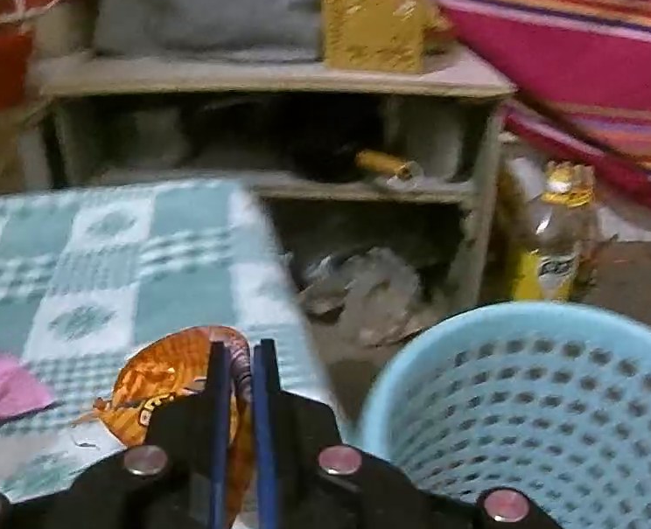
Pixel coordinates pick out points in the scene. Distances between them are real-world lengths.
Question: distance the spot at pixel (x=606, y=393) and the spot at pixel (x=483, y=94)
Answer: 52.9 centimetres

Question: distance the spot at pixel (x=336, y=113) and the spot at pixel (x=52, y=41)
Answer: 60.0 centimetres

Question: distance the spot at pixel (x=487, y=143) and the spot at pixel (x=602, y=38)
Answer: 53.4 centimetres

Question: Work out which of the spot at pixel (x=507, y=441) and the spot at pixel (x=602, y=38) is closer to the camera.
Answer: the spot at pixel (x=507, y=441)

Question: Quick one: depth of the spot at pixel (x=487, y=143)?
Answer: 82.8 centimetres

